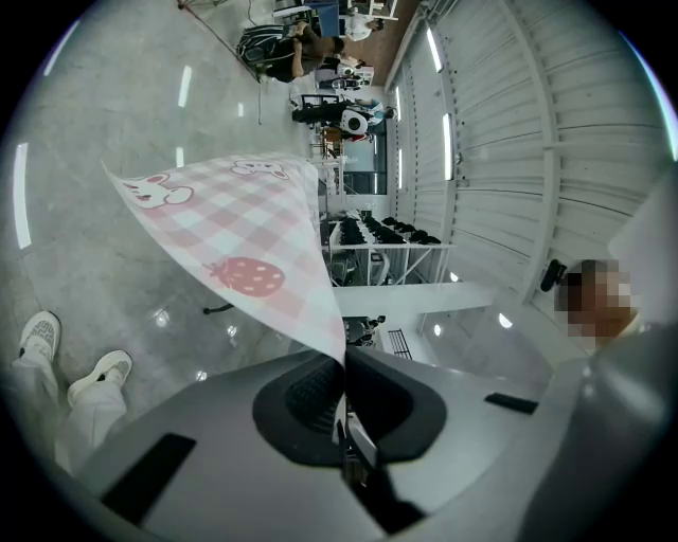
Is the point at (451, 175) or the point at (486, 224) the nearer one?
Answer:
the point at (486, 224)
Is the point at (451, 177) or the point at (485, 262) the nearer one?
Answer:
the point at (485, 262)
Is the point at (483, 247) or the point at (414, 300) the nearer one?
Answer:
the point at (414, 300)
Does the point at (479, 186) sit beyond the 11 feet mark from the camera?
Answer:
no
